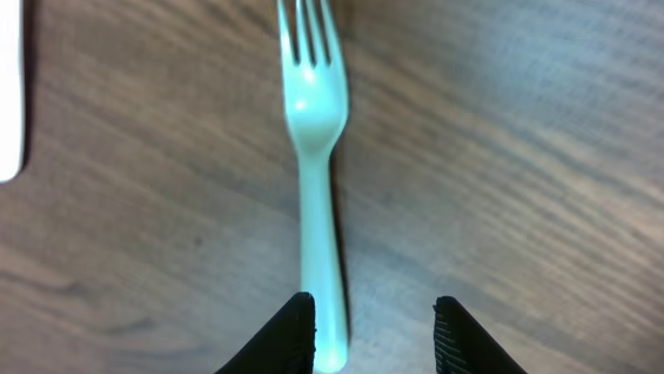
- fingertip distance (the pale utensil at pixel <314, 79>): 3.5 in
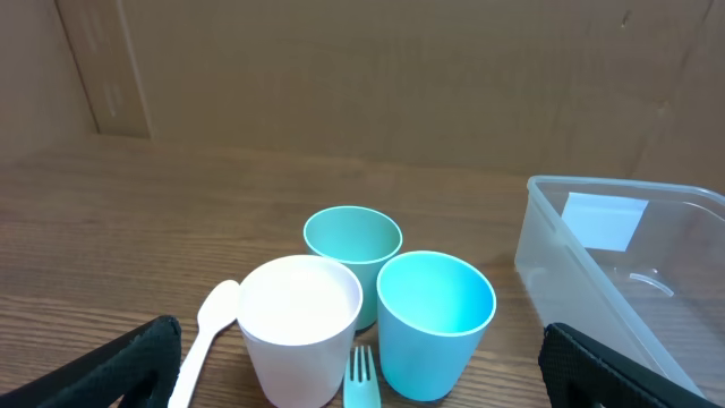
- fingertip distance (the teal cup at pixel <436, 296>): 7.7 in
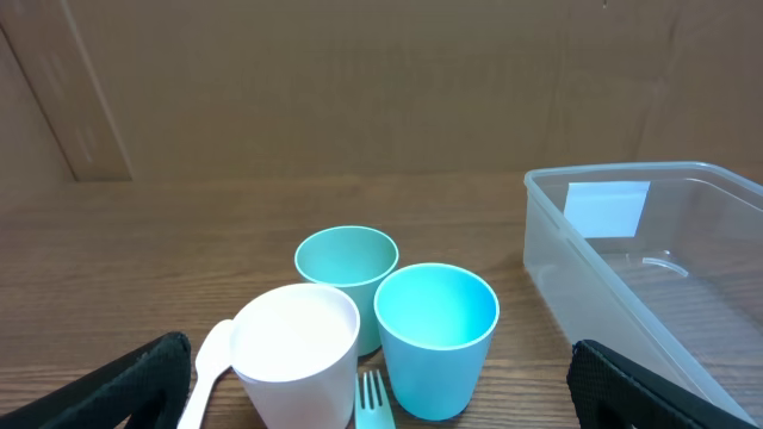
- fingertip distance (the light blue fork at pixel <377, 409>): 7.6 in
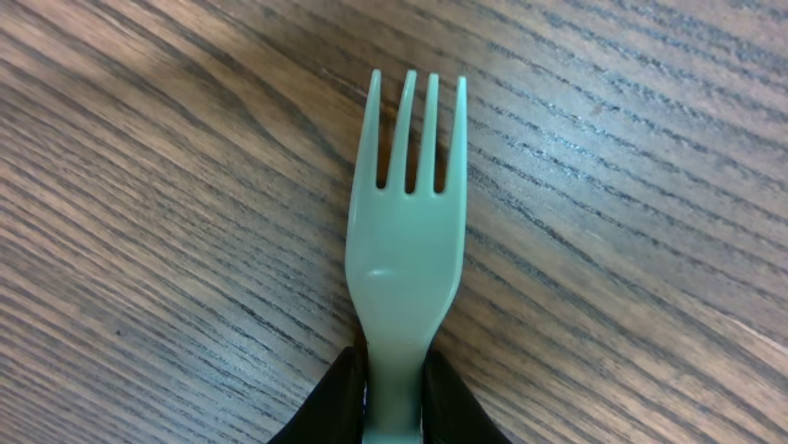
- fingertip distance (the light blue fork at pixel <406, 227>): 1.3 in
